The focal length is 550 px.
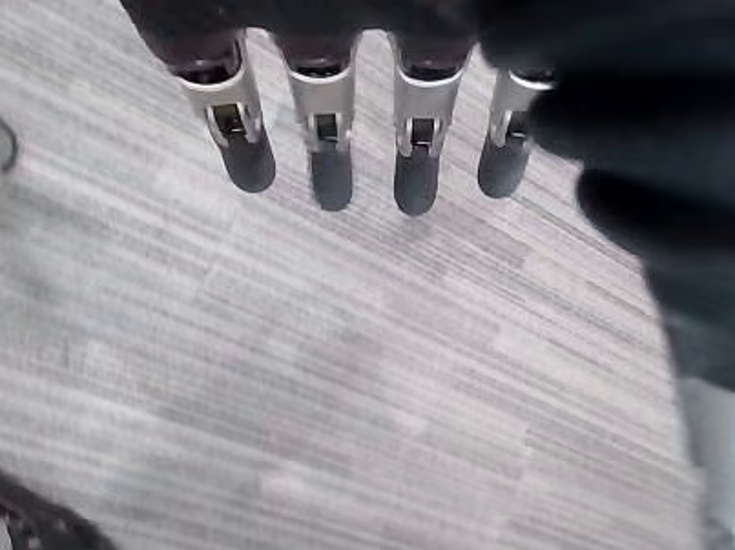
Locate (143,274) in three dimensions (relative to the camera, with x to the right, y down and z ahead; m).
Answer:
(-0.216, 0.001, 0.553)

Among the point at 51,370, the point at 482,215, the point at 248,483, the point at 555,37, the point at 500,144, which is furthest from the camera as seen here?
the point at 482,215

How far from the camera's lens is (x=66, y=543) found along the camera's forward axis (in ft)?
1.644

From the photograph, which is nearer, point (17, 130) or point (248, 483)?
point (17, 130)

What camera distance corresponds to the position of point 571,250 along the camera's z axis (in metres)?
0.715

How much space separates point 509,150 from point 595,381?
654mm

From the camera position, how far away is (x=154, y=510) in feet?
1.774

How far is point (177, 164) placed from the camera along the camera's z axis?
0.567m

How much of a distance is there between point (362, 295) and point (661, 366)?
1.488 feet

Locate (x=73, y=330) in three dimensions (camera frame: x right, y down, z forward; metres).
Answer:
(-0.272, 0.053, 0.530)

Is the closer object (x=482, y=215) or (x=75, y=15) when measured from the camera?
(x=75, y=15)

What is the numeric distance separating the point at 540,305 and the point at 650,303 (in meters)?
0.181

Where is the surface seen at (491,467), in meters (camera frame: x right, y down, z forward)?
(0.155, 0.240, 0.667)

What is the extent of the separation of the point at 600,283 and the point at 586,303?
0.116 feet

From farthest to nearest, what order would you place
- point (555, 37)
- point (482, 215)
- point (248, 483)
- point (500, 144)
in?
point (482, 215) → point (248, 483) → point (500, 144) → point (555, 37)

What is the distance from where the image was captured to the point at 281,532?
0.580m

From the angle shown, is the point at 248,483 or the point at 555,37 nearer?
the point at 555,37

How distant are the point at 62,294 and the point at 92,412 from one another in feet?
0.372

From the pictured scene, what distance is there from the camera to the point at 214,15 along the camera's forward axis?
90 millimetres

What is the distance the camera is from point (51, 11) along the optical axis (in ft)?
1.763

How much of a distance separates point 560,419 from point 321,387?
1.065 feet

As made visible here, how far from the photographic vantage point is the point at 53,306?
0.526 metres

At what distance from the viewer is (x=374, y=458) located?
622mm
